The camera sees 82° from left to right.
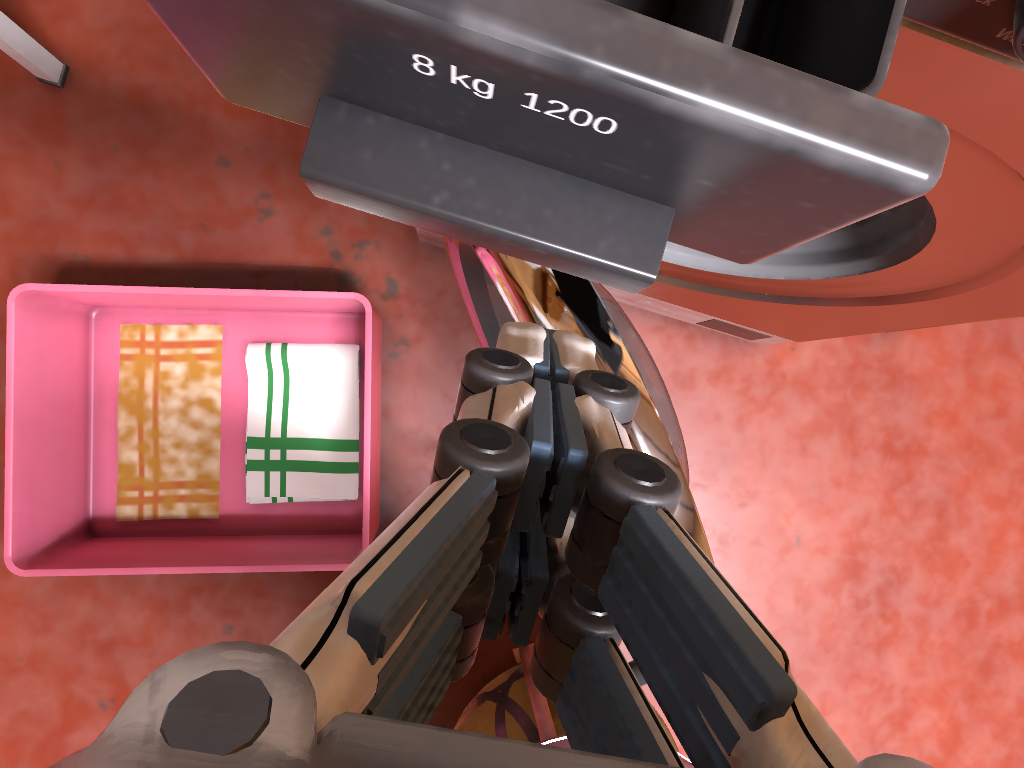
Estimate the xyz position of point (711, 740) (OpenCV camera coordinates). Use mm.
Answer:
(24, 42, 70)

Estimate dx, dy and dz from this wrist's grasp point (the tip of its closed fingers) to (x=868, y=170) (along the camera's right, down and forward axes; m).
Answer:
(0.083, -0.065, -0.006)

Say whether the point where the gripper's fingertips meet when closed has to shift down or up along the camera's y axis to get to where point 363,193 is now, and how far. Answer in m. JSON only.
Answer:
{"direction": "up", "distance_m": 0.074}

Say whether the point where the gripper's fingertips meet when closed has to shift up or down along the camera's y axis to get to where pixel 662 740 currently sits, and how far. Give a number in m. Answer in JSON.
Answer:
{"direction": "down", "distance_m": 0.039}

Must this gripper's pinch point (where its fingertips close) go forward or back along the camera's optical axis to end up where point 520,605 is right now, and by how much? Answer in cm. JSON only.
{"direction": "back", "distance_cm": 3.5}

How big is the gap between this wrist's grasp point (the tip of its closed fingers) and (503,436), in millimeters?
54

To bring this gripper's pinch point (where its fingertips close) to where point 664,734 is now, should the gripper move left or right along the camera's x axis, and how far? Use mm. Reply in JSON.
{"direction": "right", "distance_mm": 18}

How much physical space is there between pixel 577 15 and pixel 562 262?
0.08 m

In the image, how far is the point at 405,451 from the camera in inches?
37.10

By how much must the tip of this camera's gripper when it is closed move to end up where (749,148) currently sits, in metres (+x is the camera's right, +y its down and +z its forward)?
(0.055, -0.072, -0.003)

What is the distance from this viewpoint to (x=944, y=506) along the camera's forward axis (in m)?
1.04

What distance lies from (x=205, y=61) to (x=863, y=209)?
20.0 centimetres

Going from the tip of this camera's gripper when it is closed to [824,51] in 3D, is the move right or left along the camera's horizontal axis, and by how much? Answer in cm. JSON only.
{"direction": "right", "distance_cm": 9.3}

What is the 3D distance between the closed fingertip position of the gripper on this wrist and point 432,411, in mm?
810

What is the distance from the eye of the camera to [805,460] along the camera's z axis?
101.2 cm

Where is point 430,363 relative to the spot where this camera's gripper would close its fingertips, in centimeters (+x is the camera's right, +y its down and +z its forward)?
(-13.6, -4.6, 79.8)

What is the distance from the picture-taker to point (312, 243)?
0.93m

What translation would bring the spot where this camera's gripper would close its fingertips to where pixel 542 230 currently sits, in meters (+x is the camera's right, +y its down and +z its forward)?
(0.006, -0.063, 0.042)

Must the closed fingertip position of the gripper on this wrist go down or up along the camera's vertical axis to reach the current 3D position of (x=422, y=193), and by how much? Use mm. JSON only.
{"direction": "up", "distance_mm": 74}

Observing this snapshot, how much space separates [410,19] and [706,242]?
13.2cm
